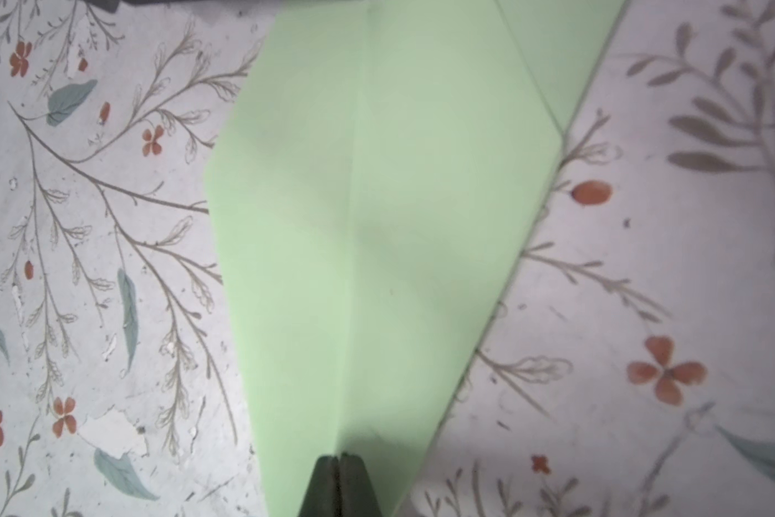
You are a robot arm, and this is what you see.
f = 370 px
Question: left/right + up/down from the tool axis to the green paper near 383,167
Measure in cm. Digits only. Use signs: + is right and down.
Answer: (1.3, -6.4)

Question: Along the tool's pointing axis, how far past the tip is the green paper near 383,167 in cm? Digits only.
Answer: 4.2

